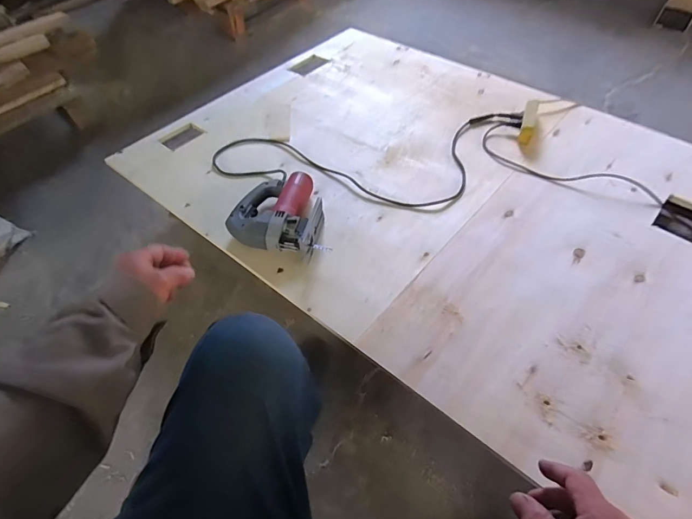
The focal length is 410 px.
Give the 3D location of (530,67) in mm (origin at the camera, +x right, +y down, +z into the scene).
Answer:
(772, -800, 1807)

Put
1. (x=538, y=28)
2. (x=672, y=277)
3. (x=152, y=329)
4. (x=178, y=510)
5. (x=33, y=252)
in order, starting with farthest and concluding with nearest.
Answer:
(x=538, y=28) > (x=33, y=252) > (x=672, y=277) > (x=152, y=329) > (x=178, y=510)

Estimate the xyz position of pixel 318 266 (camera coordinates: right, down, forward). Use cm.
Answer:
(-6.3, 1.8, 89.7)

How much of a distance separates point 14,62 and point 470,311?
1.74m

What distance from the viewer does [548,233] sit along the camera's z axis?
0.96 meters

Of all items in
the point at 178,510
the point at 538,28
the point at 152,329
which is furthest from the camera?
the point at 538,28

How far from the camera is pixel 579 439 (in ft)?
2.18

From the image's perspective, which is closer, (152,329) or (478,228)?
(152,329)

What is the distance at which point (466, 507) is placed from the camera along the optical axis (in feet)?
2.57

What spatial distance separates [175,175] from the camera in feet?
3.69

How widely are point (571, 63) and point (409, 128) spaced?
992 mm

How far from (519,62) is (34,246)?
6.603 feet

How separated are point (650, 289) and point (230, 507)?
0.90m

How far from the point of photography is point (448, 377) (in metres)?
0.73

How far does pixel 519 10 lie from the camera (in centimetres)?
216.3

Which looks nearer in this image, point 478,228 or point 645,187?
point 478,228

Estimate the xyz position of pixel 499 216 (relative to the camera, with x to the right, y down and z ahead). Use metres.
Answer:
(0.365, -0.099, 1.003)

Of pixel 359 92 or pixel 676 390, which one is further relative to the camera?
pixel 359 92

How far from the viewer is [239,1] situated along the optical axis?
1.98 meters

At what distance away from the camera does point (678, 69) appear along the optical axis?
169.6 cm

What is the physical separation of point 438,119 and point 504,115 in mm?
198

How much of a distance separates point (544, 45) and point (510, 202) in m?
1.29

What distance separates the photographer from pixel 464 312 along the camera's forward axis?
824mm
